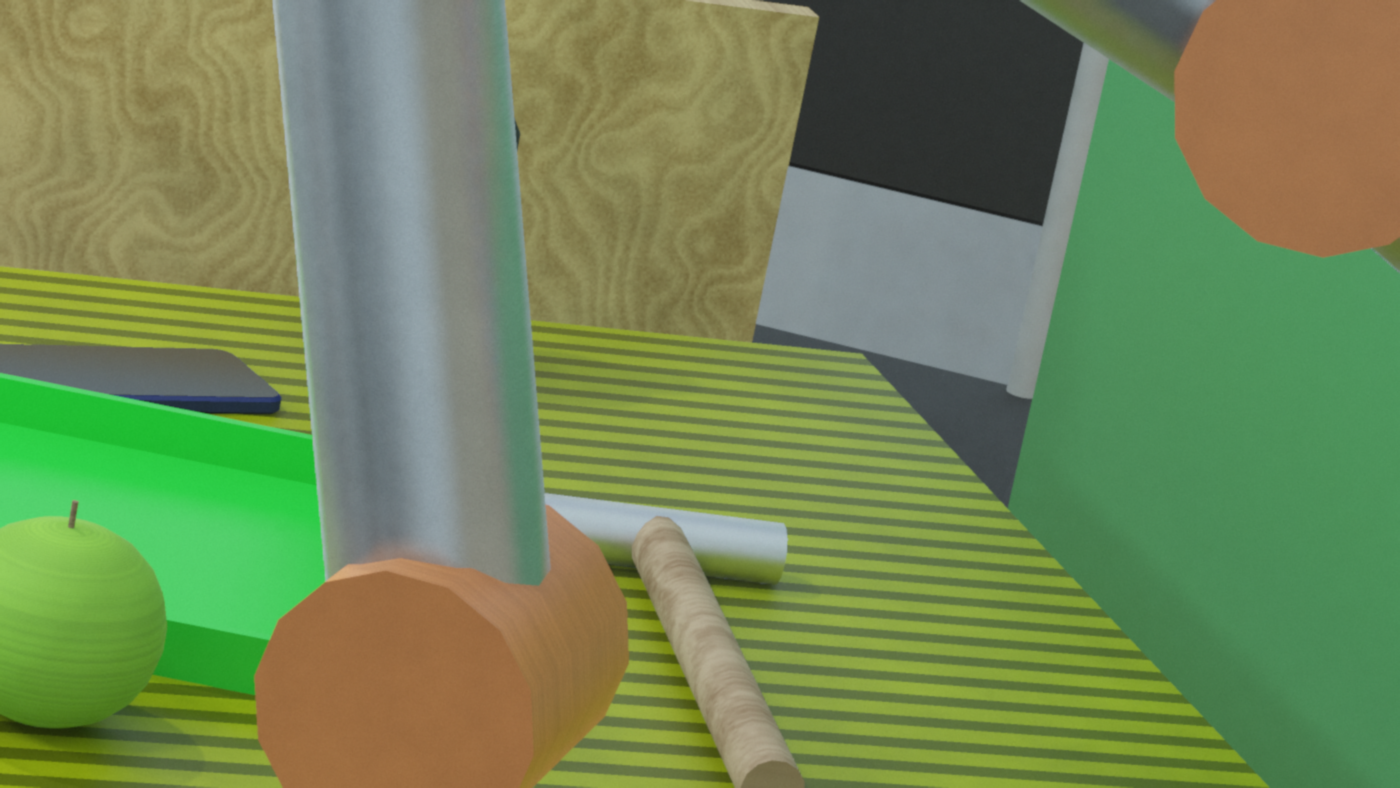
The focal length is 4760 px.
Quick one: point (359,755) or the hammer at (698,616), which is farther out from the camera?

hammer at (698,616)

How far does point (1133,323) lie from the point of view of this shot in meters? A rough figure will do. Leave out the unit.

2.4

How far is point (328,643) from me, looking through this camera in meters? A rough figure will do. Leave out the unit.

1.4

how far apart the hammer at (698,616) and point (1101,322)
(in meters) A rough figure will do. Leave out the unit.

0.5

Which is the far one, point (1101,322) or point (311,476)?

point (1101,322)

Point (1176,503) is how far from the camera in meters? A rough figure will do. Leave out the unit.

2.3

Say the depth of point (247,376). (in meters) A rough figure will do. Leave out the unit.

2.2

